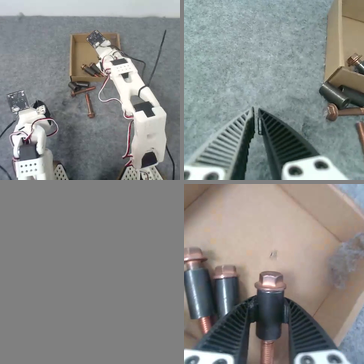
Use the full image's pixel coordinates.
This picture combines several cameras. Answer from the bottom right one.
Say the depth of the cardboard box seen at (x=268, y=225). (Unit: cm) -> That's 15.2 centimeters.
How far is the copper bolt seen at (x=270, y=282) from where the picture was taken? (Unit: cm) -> About 10.7 centimeters.
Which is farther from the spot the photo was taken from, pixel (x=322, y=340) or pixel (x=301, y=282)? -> That's pixel (x=301, y=282).
